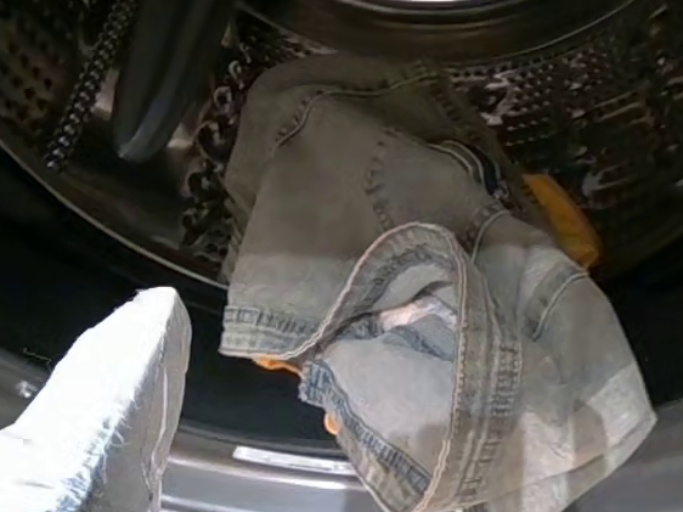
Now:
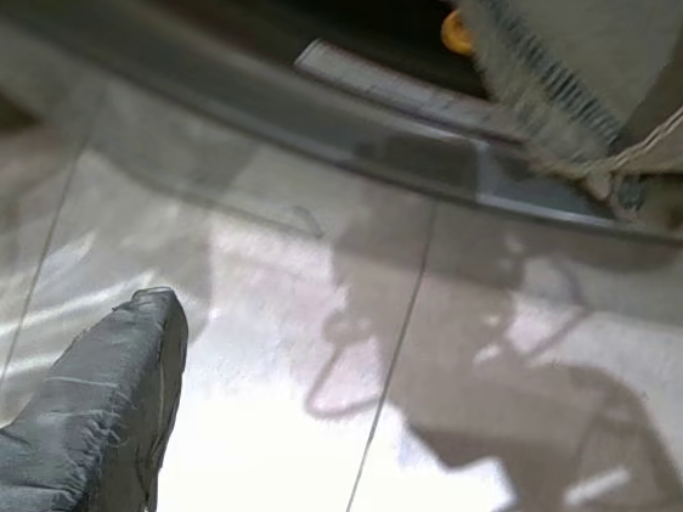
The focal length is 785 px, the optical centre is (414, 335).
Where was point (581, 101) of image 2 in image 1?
[405, 467]
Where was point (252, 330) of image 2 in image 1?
out of view
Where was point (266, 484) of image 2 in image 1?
out of view
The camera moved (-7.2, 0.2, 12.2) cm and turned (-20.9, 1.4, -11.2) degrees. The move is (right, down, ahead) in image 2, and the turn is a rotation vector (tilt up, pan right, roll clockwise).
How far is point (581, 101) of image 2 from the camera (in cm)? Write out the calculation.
Match in image 1: (405, 467)
Lens distortion: small
With the camera's turn undone = (405, 467) rotated by (20.9, -1.4, 11.2) degrees = (388, 173)
Disparity in x = 388 - 581 = -193 px
Pixels from centre = 388 - 414 = -26 px
Depth = (focal length * move right - pixels from centre * move ahead) / disparity = (785 * (-7.2) - (-26) * 12.2) / (-193) = (-5652 - (-317.2)) / (-193) = -5334.8 / (-193) = 27.6 cm
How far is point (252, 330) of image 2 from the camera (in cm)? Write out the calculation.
Match in image 1: out of view, so can't triangulate
Estimated depth: about 72.8 cm
